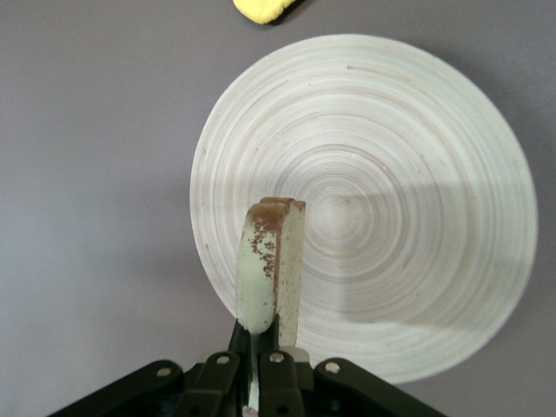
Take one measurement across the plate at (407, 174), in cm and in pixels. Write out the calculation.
Real span ≈ 28.7 cm
Edges: (211, 113), (521, 295)
Span in pixels = sqrt((521 - 211)^2 + (295 - 113)^2) = 359 px
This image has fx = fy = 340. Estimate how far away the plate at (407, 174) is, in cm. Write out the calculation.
Depth = focal length * real span / span in pixels = 340 * 28.7 / 359 = 27.2 cm
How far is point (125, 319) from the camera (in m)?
0.538
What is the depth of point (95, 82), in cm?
45.0
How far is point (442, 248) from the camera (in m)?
0.264
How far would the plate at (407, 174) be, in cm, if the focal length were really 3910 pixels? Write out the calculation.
Depth = focal length * real span / span in pixels = 3910 * 28.7 / 359 = 312.6 cm
